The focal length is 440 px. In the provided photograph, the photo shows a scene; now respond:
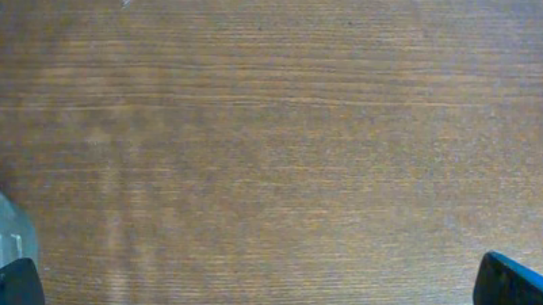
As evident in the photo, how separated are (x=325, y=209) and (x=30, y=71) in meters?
0.24

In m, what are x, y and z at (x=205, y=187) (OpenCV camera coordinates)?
(-0.046, 0.024, 0.307)

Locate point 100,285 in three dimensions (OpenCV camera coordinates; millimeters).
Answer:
(-114, 88, 296)

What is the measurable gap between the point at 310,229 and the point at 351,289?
1.83 inches

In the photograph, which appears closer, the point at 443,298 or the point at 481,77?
the point at 443,298

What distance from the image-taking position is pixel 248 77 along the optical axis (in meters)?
0.32

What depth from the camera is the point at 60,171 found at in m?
0.31

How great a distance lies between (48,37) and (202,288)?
0.22 meters

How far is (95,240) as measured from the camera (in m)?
0.30

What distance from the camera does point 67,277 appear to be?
0.971 feet

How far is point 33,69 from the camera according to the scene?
1.048 ft

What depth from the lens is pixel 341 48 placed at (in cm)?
32.4

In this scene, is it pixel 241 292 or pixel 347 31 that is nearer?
pixel 241 292

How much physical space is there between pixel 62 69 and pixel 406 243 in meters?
0.28

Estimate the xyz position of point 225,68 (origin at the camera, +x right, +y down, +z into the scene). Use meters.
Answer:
(-0.034, -0.062, 0.321)

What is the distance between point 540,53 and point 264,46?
0.20 metres

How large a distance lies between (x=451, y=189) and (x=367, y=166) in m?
0.06

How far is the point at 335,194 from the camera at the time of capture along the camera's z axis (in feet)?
1.01

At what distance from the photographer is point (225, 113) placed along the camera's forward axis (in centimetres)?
31.6

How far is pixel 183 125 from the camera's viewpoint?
31.4 centimetres
